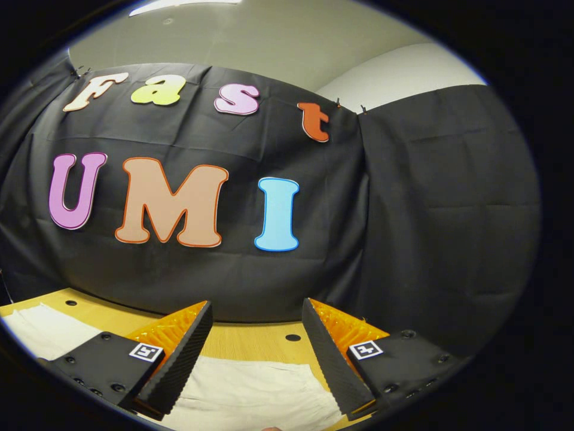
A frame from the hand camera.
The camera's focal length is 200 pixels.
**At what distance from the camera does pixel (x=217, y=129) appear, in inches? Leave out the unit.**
25

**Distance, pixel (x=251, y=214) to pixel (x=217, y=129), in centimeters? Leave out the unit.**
39

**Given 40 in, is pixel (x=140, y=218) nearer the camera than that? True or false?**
true

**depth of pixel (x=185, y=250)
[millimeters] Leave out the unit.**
544

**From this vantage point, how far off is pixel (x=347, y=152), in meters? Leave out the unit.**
1.00

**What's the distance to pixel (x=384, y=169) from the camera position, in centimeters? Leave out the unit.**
98

